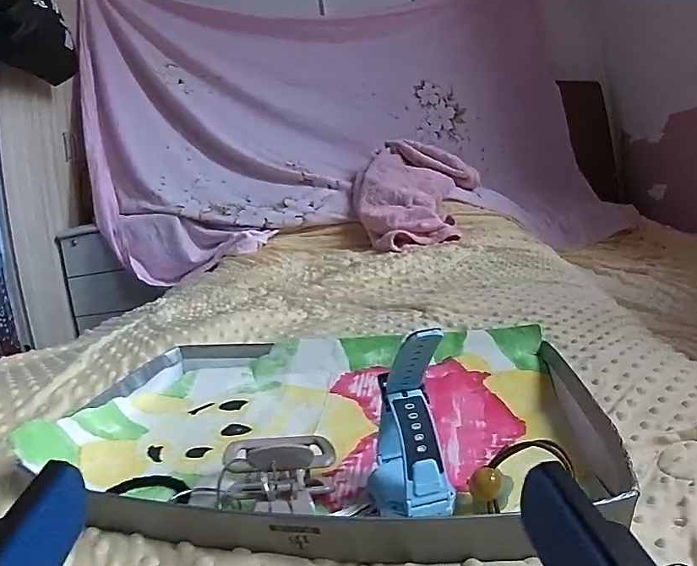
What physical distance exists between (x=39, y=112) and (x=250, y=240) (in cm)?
82.6

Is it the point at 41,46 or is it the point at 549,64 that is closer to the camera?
the point at 41,46

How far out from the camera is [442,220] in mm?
1254

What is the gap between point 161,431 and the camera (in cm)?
36.9

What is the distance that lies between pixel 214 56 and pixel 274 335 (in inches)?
56.59

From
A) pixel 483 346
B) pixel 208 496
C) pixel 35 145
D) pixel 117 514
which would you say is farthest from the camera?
pixel 35 145

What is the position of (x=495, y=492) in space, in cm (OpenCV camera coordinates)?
(7.7, 10.5, 24.2)

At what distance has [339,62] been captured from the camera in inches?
67.53

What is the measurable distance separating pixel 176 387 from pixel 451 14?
1.733 m

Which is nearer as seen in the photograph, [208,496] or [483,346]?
[208,496]

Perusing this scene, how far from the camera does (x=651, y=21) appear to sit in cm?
128.4

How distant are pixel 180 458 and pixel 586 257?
3.705ft

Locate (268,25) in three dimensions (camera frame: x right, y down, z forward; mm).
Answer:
(-271, -941, 1712)

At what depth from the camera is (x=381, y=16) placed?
171.0 centimetres

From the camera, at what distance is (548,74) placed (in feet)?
5.518

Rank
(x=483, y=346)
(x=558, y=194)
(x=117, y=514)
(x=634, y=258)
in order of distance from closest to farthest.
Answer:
(x=117, y=514) → (x=483, y=346) → (x=634, y=258) → (x=558, y=194)

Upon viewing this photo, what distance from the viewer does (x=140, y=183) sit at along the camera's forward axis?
1.476 m

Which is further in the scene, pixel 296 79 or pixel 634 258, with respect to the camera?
pixel 296 79

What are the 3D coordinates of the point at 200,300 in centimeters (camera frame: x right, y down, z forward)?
(-23.8, 2.7, 81.5)

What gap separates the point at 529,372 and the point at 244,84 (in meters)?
1.568

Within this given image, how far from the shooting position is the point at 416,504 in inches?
9.32

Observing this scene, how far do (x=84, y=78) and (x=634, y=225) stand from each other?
1.841m

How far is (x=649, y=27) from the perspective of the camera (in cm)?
130.9
